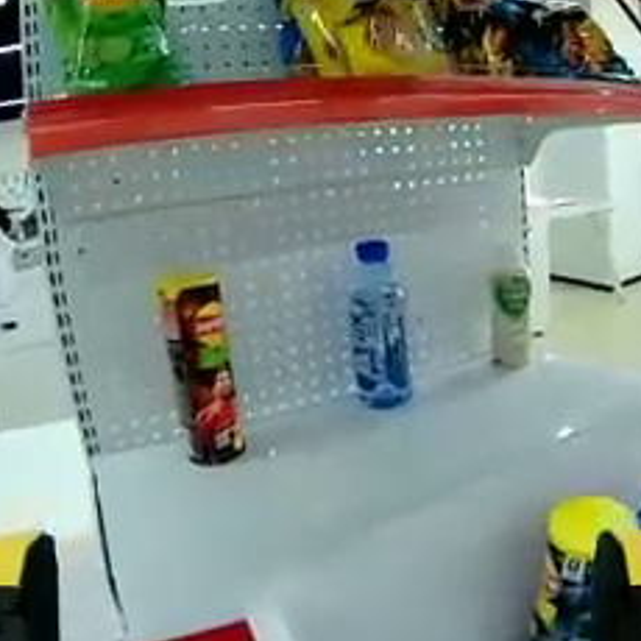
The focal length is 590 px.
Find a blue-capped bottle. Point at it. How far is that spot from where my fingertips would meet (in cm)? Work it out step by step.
Where the fingertips would meet: pixel (309, 486), depth: about 12.4 cm
Blue-capped bottle: pixel (377, 299), depth: about 70.4 cm
Ahead = object depth - fingertip depth = 70.4 - 12.4 = 58.0 cm
Right of the fingertips: about 7.0 cm
Down from the fingertips: about -0.3 cm
Straight-line distance = sqrt(ahead^2 + right^2 + down^2) = sqrt(58.0^2 + 7.0^2 + (-0.3)^2) = 58.4 cm
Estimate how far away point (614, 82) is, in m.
0.568
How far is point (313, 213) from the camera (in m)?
0.759
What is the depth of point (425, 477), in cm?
55.8
